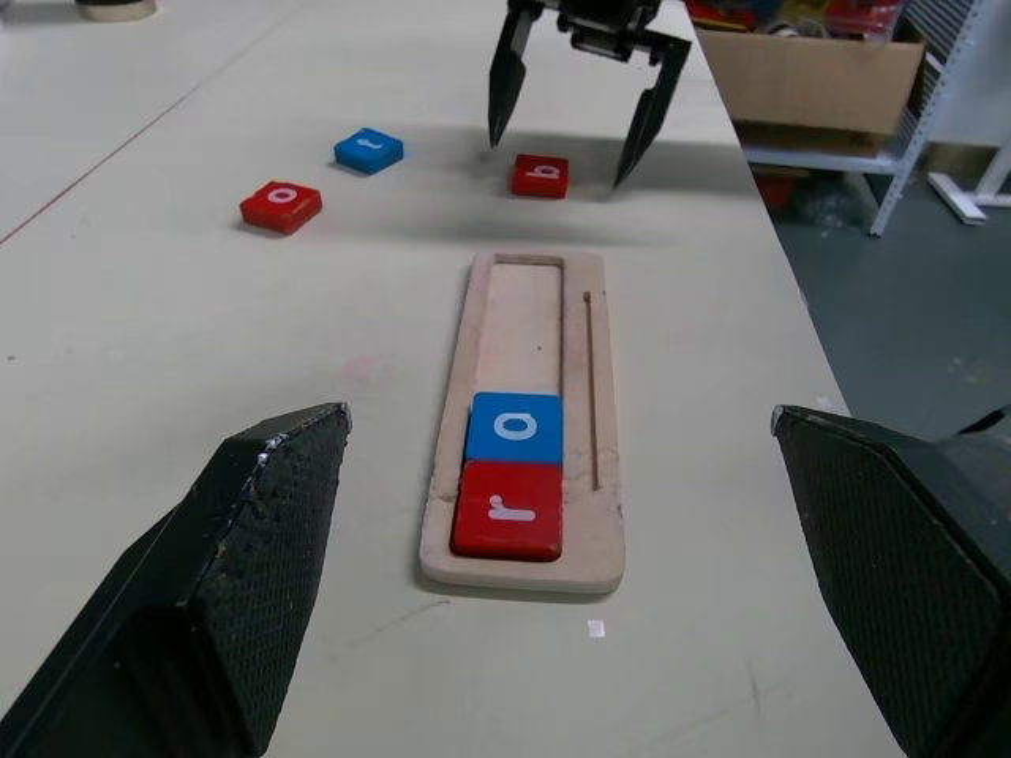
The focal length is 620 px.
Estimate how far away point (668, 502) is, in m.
0.22
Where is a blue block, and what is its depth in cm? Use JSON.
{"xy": [514, 427], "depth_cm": 23.0}
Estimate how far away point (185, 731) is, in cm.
6.1
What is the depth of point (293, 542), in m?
0.08
